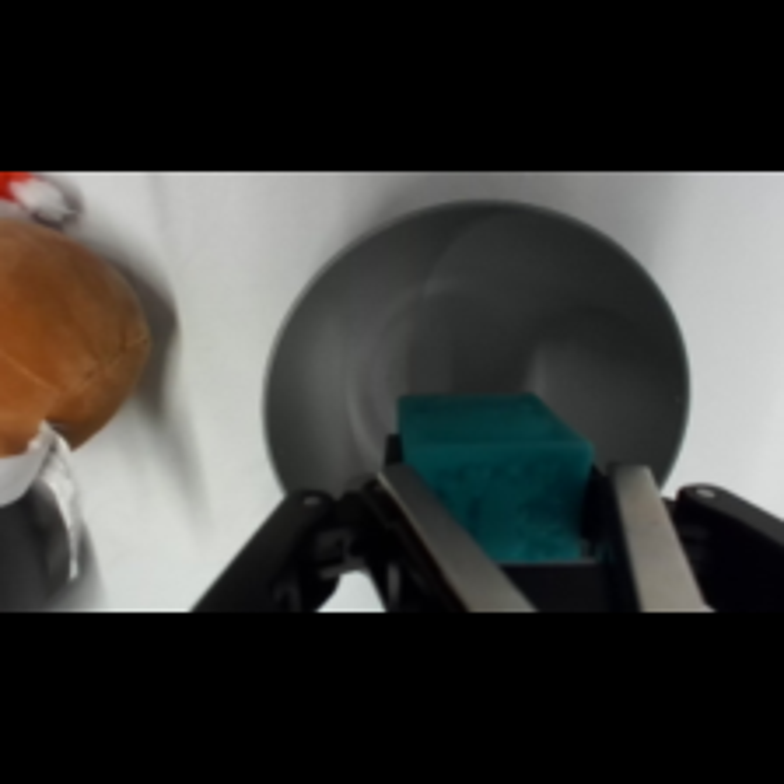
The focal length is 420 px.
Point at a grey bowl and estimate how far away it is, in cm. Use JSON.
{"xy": [351, 351], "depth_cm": 21.5}
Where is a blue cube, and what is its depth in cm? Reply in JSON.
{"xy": [498, 477], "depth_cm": 11.9}
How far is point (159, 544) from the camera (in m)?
0.26
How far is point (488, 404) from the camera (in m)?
0.15
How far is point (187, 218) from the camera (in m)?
0.20
